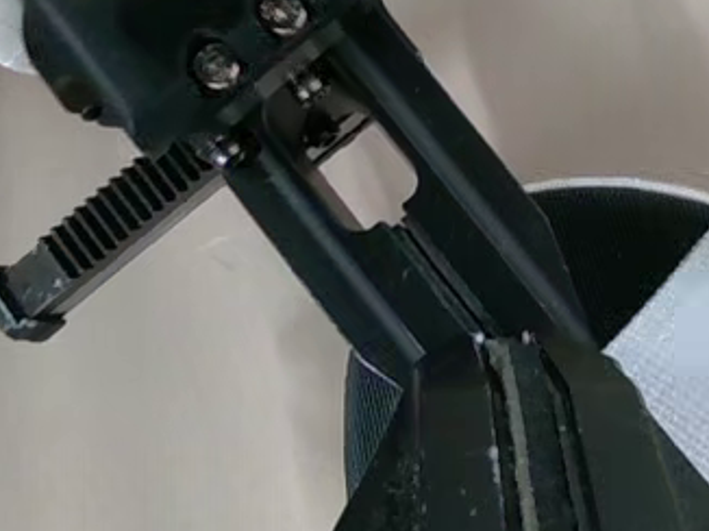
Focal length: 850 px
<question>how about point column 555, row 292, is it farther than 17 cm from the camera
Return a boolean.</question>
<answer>False</answer>
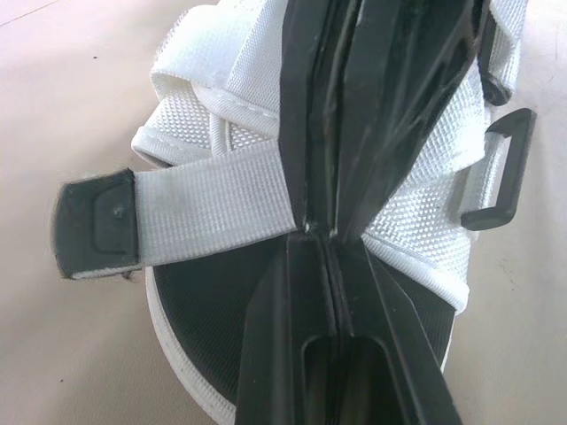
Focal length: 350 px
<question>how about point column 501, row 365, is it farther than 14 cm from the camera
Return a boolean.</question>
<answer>False</answer>
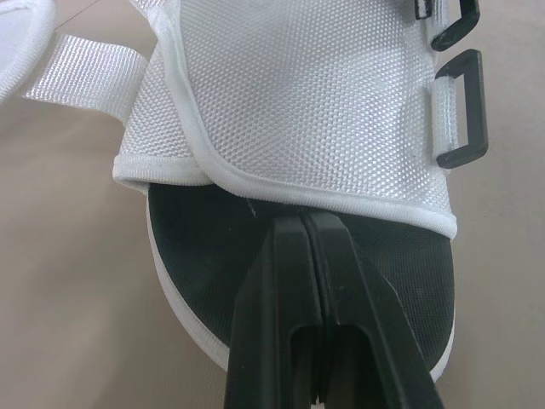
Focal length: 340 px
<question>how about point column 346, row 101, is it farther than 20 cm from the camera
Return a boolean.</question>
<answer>False</answer>
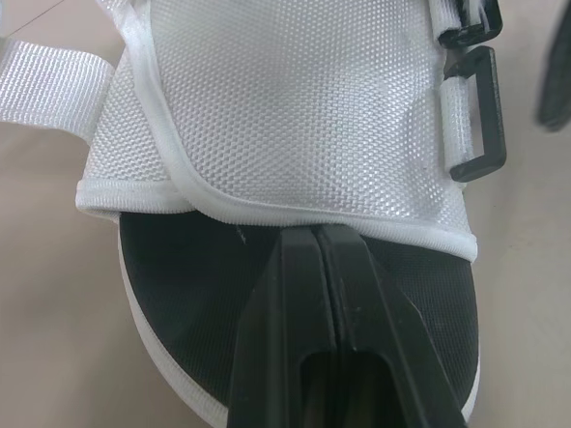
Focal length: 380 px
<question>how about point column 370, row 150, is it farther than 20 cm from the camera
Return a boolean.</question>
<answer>False</answer>
